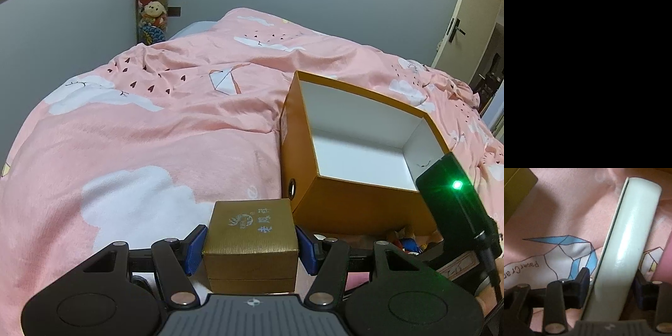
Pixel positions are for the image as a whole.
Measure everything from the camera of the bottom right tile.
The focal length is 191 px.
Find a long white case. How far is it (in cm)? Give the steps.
Position in the image: (630, 230)
Endpoints: (603, 246), (640, 258)
Span in the image = √((640 − 603)² + (258 − 246)²) = 39 px
Physical span ≈ 2.6 cm
Depth = focal length × physical span / span in the image = 191 × 2.6 / 39 = 12.7 cm
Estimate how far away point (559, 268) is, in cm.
15.6
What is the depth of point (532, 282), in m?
0.140
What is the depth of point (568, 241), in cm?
15.9
